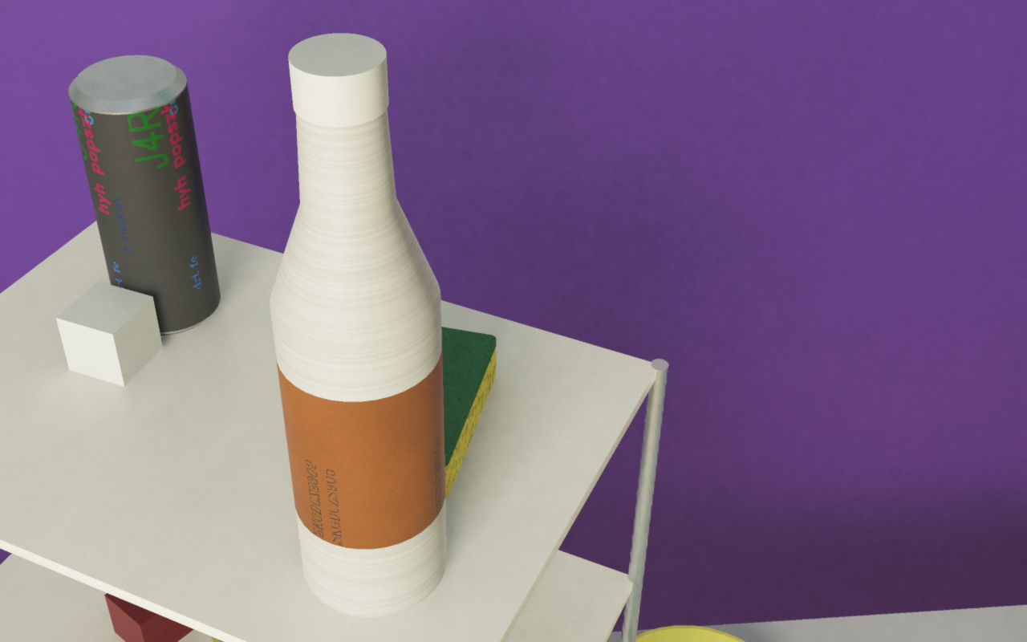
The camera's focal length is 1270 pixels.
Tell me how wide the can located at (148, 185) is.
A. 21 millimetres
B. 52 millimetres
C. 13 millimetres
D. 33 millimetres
B
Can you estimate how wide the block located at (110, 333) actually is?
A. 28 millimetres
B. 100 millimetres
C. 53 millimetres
C
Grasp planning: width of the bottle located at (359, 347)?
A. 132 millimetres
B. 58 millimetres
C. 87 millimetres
B
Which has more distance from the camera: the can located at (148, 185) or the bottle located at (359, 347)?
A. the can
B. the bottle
A
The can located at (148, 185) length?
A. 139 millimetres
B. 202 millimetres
A
